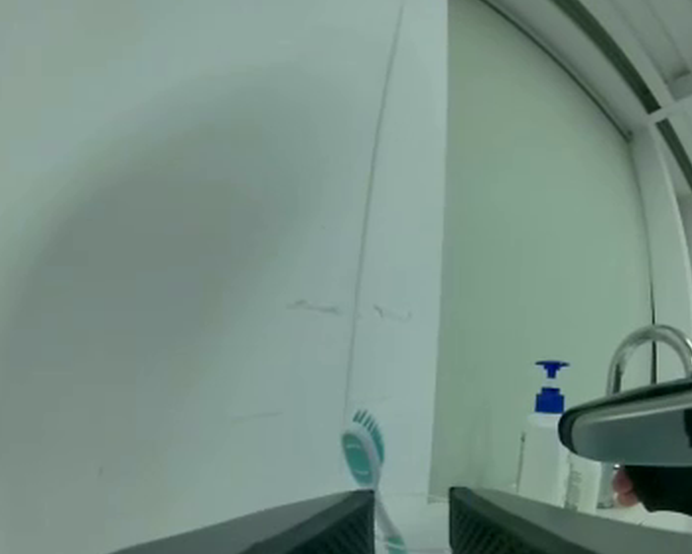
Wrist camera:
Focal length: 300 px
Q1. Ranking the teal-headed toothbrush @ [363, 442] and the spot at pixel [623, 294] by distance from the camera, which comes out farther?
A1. the spot at pixel [623, 294]

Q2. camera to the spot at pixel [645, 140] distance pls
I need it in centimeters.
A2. 118.9 cm

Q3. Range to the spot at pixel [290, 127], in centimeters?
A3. 31.1 cm

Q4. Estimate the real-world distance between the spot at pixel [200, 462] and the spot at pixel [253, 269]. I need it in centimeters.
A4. 16.1 cm

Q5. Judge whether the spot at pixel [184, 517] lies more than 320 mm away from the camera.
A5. no

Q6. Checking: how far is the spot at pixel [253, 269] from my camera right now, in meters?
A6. 0.259 m

